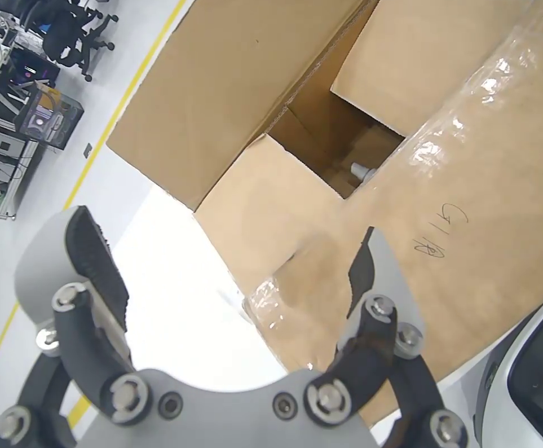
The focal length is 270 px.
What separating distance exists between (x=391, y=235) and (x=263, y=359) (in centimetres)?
29.5

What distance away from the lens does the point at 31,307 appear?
0.231ft

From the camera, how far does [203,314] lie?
460 mm

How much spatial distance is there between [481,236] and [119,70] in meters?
2.719

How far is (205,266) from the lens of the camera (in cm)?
47.5

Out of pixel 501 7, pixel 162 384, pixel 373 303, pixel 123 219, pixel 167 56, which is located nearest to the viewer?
pixel 162 384

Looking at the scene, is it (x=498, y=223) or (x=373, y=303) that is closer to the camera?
(x=373, y=303)

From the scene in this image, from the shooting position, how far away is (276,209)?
0.249 metres

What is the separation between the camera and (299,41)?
0.257 m

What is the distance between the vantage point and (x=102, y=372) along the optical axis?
0.061 metres

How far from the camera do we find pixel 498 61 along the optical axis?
18.6 cm

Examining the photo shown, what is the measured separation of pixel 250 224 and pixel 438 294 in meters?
0.153

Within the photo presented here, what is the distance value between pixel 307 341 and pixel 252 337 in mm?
234

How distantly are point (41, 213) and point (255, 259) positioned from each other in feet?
10.028

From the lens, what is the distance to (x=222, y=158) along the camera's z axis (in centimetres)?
28.8

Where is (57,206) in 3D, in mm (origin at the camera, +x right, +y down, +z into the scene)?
(-1941, -158, 2171)

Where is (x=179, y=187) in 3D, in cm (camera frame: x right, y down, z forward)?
(-10.2, -4.1, 29.1)

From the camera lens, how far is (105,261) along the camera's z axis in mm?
98

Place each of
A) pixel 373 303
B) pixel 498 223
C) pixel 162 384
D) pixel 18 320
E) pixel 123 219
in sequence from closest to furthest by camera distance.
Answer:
pixel 162 384, pixel 373 303, pixel 498 223, pixel 123 219, pixel 18 320

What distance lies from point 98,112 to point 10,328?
2.233 m

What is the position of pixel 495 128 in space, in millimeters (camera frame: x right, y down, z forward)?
(140, -60, 179)

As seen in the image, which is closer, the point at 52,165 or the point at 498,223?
the point at 498,223

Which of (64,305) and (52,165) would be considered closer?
(64,305)
